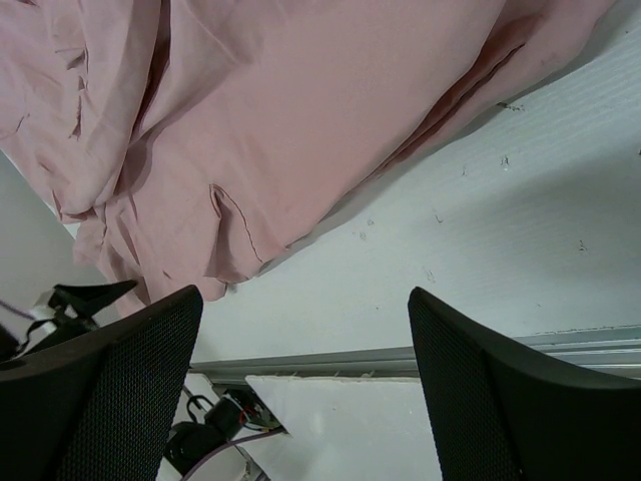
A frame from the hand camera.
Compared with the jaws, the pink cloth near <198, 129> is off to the left.
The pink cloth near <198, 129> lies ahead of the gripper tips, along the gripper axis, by 19cm.
